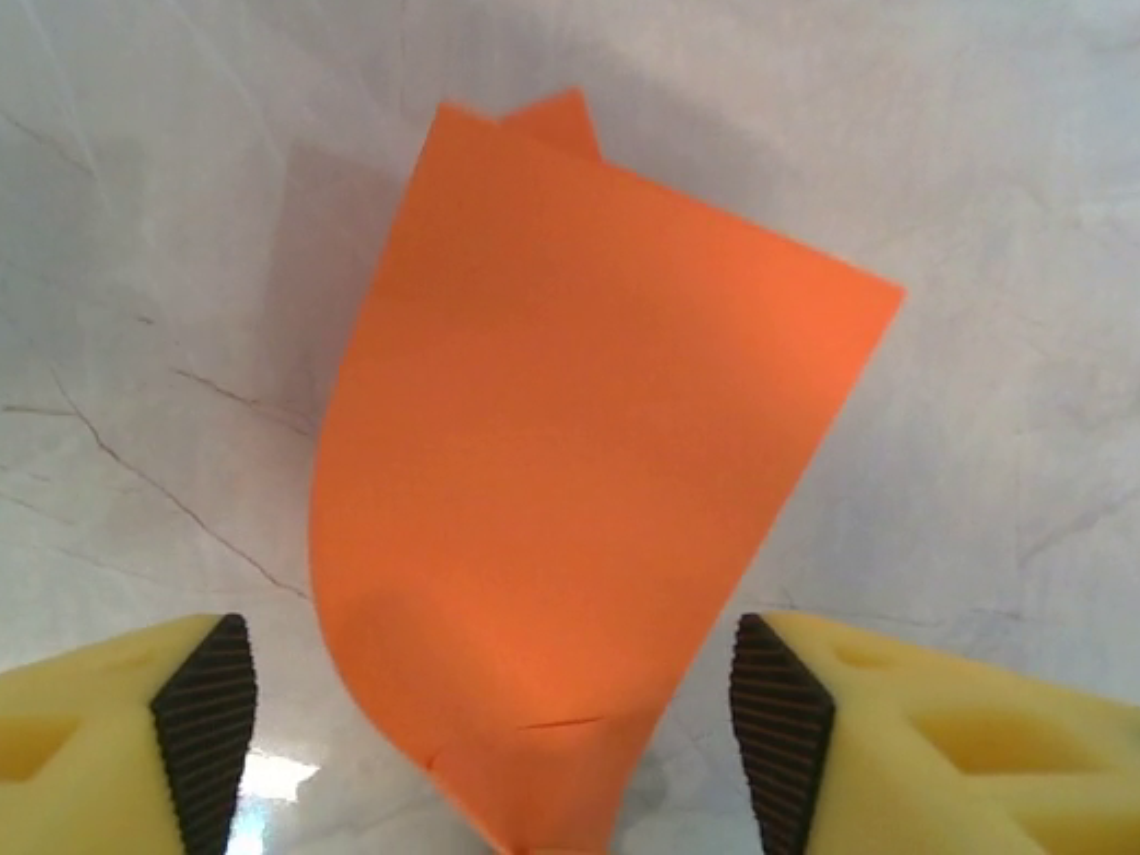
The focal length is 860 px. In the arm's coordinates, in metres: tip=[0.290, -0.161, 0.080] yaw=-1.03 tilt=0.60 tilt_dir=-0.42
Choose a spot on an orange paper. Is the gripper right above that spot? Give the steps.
Orange paper: at (600, 372)
Spot straight below the gripper: (306, 496)
Gap right in the picture ≈ 0.042 m
Gap up in the picture ≈ 0.021 m
Picture right, in the arm's axes = (cos(yaw), sin(yaw)) = (cos(-1.03), sin(-1.03)) = (0.515, -0.857)
Picture up, in the arm's axes = (-sin(yaw), cos(yaw)) = (0.857, 0.515)
Move = gap right × picture right + gap up × picture up = 0.042 × (0.515, -0.857) + 0.021 × (0.857, 0.515) = (0.040, -0.025) m
Target = tip + move = (0.290, -0.161) + (0.040, -0.025) = (0.330, -0.186) m
Distance to move = √(0.040² + (-0.025)²) = 0.047 m
Lined up (within 0.02 m)? 0.047 ≥ 0.02, so no
